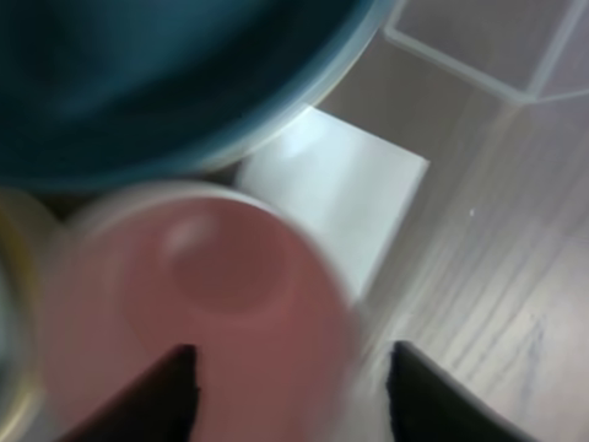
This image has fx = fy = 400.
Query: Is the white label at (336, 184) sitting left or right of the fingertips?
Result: right
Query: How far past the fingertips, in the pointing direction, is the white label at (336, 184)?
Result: 0.094 m
